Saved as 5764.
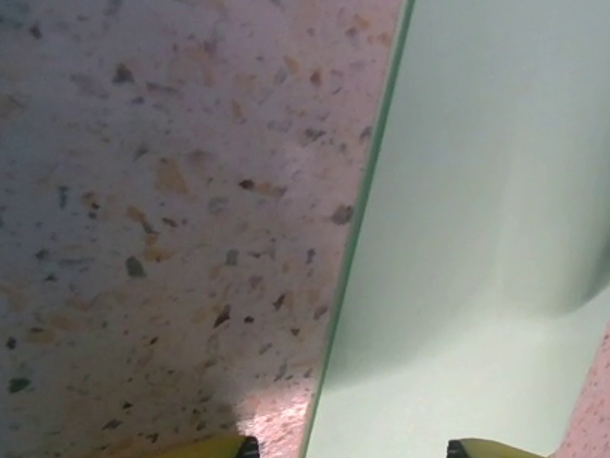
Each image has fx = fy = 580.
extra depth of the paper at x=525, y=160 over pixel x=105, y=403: 1.1 in
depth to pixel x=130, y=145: 2.6 in
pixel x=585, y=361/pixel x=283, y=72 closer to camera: pixel x=283, y=72
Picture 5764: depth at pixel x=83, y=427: 3.0 in
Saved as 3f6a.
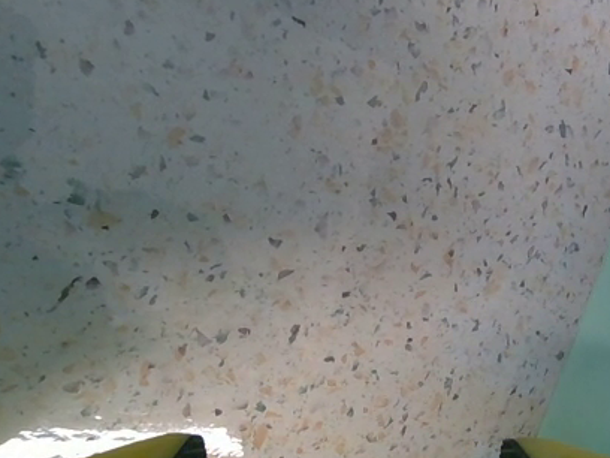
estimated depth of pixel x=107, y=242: 4.2 in
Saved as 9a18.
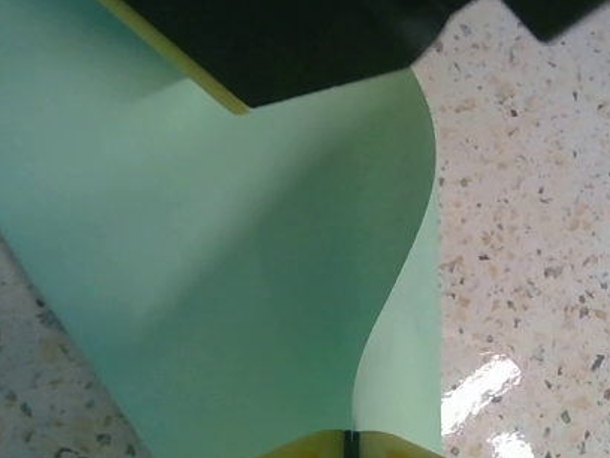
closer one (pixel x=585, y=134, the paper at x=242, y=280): the paper at x=242, y=280
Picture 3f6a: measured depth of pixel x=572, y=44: 6.2 in
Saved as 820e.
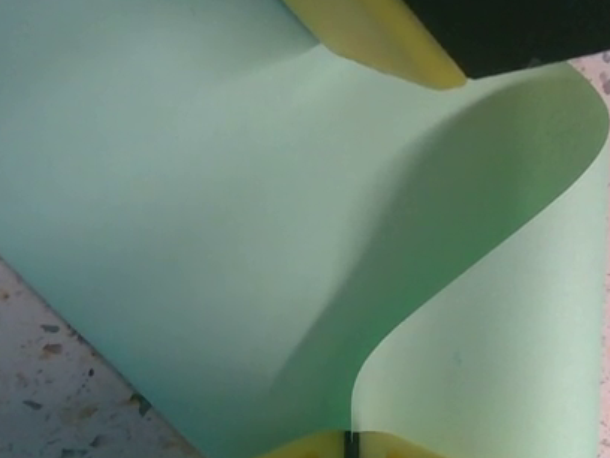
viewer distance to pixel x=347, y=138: 4.1 in
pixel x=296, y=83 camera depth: 4.0 in
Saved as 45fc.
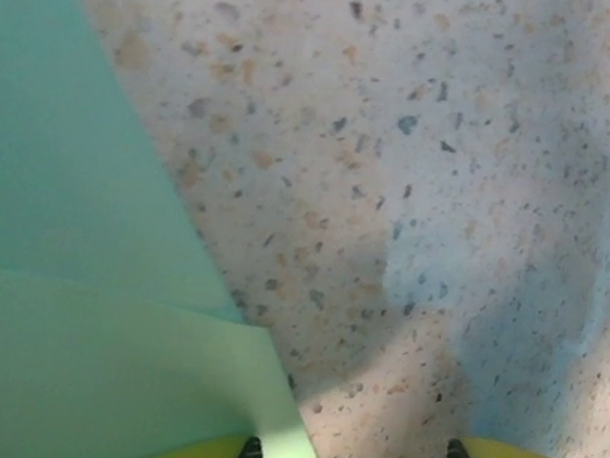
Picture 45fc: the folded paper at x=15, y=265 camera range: 2.6 in
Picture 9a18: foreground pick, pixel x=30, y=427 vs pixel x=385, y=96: pixel x=30, y=427
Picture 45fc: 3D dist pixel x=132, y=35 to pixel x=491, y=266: 3.5 in
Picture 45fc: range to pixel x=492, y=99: 4.4 in
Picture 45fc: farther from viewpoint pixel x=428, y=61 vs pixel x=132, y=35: pixel x=428, y=61
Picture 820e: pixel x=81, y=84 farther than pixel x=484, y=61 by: 1.2 in
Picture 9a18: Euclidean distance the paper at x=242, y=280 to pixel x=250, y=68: 2.3 in
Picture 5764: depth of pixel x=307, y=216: 3.3 in
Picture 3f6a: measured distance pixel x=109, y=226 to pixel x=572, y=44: 5.1 in
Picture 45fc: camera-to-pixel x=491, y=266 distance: 4.9 in
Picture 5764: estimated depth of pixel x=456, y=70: 3.5 in
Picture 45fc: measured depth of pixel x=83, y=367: 2.8 in
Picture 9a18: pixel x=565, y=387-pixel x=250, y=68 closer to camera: pixel x=250, y=68
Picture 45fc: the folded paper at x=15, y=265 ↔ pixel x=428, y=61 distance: 2.7 in
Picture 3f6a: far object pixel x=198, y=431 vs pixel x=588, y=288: pixel x=588, y=288
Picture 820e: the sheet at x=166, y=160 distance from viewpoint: 3.8 in
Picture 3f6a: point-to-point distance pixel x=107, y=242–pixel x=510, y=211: 4.2 in
